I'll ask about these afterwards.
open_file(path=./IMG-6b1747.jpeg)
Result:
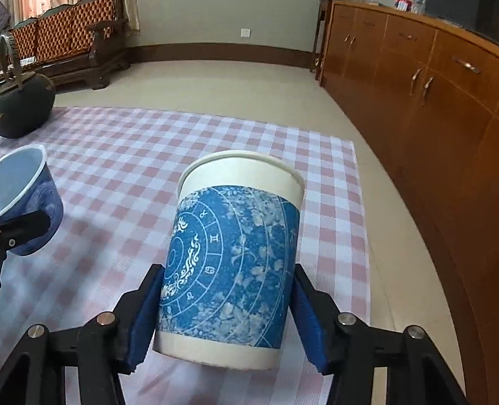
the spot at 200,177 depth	10.5 cm
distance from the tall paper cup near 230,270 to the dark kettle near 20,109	42.0 cm
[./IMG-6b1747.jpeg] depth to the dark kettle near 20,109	24.7 cm
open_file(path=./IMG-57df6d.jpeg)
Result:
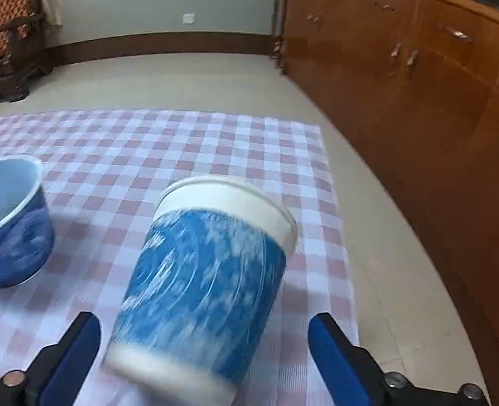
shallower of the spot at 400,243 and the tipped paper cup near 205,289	the tipped paper cup near 205,289
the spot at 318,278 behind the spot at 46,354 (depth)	11.1 cm
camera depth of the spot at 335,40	126.8 cm
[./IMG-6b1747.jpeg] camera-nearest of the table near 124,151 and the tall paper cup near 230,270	the tall paper cup
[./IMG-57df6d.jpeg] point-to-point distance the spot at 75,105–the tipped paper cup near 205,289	168.0 cm
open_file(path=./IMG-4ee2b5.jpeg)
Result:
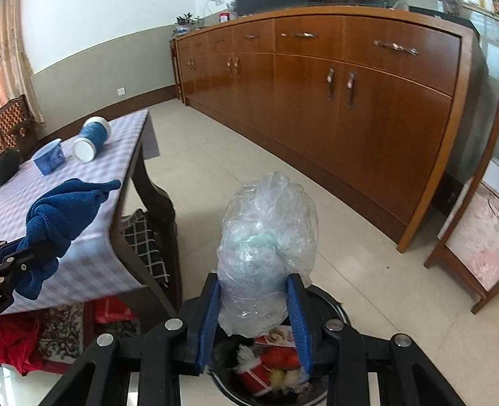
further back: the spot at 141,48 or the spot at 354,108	the spot at 141,48
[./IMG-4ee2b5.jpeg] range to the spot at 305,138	96.4 cm
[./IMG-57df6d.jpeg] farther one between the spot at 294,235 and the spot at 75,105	the spot at 75,105
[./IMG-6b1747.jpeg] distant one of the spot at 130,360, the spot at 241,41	the spot at 241,41
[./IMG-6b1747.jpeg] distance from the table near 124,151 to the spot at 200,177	20.4 cm
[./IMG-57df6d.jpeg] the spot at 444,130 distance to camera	74.6 cm
